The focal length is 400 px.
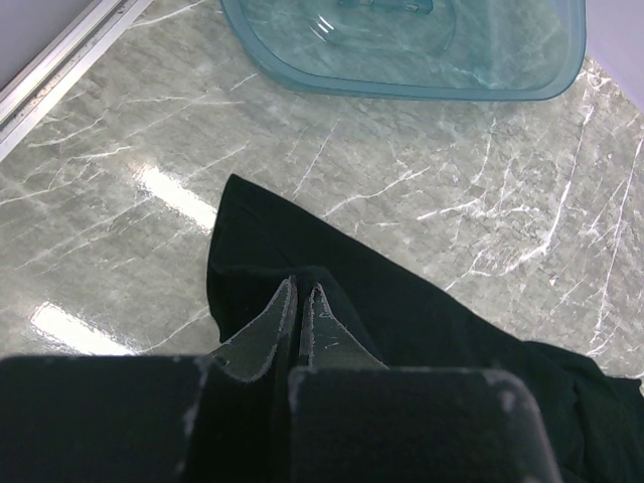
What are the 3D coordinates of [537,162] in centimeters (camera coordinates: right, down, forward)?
(25.9, -9.7, 46.5)

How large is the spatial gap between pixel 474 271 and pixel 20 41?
0.453m

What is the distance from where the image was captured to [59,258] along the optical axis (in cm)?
29.5

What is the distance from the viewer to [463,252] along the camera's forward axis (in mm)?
421

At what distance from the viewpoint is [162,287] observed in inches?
12.55

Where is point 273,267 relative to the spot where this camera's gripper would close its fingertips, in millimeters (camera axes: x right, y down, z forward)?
(-35, 2, 195)

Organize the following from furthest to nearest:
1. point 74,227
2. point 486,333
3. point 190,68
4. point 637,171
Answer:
point 637,171 > point 486,333 > point 190,68 > point 74,227

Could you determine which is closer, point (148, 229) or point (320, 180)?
point (148, 229)

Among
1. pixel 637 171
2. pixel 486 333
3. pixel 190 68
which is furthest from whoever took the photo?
pixel 637 171

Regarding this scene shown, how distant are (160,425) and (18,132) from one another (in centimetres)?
35.4

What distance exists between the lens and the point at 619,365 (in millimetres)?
493

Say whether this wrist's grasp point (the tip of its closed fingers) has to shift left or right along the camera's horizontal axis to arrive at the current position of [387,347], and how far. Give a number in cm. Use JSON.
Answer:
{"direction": "right", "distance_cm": 6.9}

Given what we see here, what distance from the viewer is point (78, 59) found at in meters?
0.311

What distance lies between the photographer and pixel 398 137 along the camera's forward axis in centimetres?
40.2

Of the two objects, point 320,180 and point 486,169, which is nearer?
point 320,180

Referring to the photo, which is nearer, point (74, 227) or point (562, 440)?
point (74, 227)

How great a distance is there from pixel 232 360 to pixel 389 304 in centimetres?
31.7

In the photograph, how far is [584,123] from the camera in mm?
496

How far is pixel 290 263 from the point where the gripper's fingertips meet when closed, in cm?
20.3

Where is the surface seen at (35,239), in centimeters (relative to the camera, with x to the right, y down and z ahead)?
(-21.3, -0.3, 29.1)

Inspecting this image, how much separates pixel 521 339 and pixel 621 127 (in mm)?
326

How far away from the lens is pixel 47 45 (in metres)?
0.312

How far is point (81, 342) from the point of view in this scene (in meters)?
0.297

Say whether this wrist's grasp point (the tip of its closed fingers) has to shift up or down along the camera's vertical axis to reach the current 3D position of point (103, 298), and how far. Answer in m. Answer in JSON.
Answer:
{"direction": "down", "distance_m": 0.024}

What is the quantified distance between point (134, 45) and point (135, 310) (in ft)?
0.711

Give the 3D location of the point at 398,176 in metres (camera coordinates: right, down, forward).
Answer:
(0.080, -0.068, 0.399)

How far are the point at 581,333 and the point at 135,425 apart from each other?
561 millimetres
